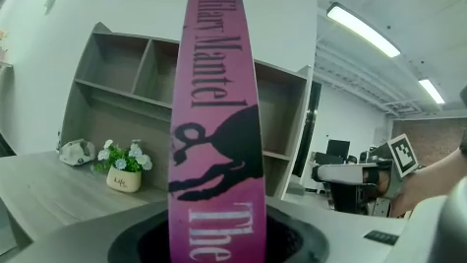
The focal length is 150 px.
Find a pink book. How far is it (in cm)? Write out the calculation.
Location: (211, 144)
Edge pixels: (168, 180), (264, 177)
Size in the image = sqrt((264 - 168)**2 + (180 - 177)**2) = 96 px
True size ~ 4.7 cm
Depth = focal length * true size / size in the image = 150 * 4.7 / 96 = 7.3 cm
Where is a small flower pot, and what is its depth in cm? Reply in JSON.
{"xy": [124, 168], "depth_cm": 42.7}
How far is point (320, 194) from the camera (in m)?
2.98
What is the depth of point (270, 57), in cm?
59.9
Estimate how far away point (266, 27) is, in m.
0.61
